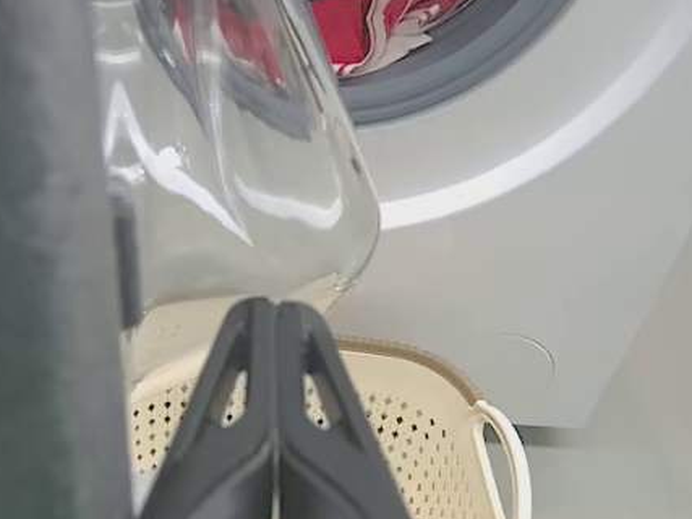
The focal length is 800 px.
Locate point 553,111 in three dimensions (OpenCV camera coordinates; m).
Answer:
(0.127, -0.091, 0.489)

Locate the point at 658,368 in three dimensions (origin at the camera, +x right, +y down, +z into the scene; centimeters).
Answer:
(30.3, 10.6, 80.4)

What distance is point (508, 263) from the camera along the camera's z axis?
0.555 meters

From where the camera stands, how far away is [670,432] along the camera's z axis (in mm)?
742

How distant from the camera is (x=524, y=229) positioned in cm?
53.6

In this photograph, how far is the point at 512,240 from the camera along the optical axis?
0.543m

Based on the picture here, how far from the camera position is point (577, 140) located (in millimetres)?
497

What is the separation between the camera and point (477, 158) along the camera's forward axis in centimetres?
51.1

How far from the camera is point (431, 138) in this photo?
0.501 metres

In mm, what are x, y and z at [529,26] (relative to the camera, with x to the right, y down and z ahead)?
(106, -135, 459)

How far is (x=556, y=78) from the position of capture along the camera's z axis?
0.474 m

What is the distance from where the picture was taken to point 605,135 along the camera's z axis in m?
0.492
